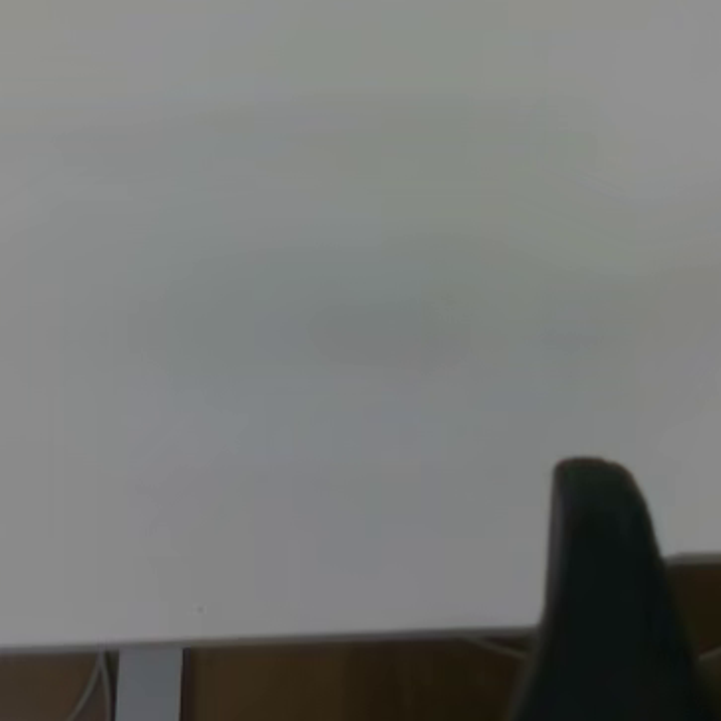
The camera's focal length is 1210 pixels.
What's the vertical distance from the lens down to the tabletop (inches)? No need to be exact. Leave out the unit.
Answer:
18
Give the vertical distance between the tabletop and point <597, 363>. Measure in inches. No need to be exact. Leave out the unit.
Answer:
0
